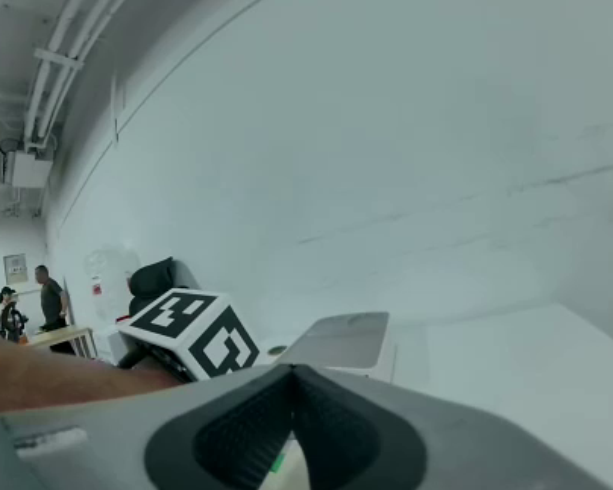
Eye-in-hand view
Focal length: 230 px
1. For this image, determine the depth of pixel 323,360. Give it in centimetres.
38 centimetres
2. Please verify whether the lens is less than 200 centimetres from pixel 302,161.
Yes
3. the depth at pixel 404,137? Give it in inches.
23 inches
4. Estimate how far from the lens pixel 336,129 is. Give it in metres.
0.65 metres
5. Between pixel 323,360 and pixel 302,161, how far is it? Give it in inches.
22 inches
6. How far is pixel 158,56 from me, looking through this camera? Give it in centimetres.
103 centimetres
